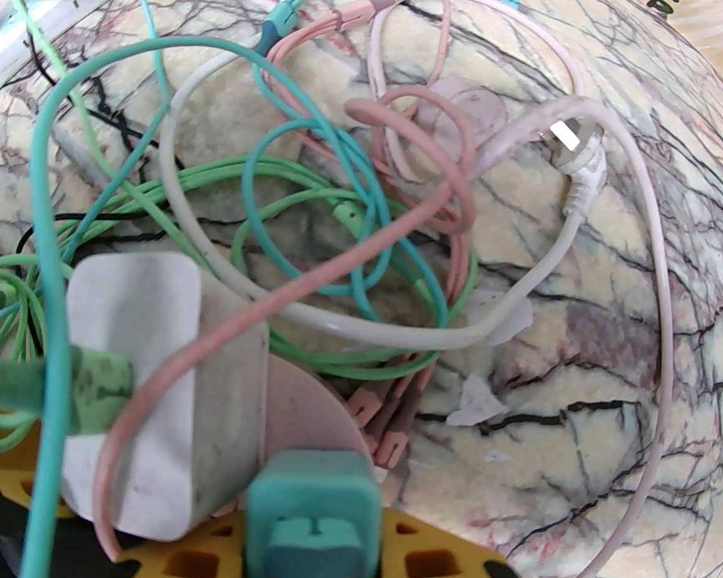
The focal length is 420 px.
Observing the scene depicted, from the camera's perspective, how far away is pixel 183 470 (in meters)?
0.060

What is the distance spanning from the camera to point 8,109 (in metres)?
0.163

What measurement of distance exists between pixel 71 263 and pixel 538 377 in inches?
8.20

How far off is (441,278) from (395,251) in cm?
2.1

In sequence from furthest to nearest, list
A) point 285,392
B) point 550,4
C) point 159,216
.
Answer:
point 550,4
point 159,216
point 285,392

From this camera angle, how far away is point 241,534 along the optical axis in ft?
0.230

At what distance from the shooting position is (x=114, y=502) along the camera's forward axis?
59 millimetres

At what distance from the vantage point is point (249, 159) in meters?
0.154

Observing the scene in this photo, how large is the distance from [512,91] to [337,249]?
12.8cm

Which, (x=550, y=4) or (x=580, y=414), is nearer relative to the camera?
(x=580, y=414)

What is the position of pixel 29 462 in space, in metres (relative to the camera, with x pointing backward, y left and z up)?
(-0.092, 0.106, -0.058)

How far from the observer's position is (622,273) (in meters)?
0.173

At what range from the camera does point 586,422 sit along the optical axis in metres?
0.157

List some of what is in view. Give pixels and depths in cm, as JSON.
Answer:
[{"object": "teal plug", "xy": [312, 510], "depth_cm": 6.7}]

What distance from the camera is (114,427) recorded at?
2.29 inches

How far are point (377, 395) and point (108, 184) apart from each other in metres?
0.148

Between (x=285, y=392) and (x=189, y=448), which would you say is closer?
(x=189, y=448)

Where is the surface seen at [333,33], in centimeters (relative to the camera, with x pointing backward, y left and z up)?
(-18.5, 1.1, 13.3)
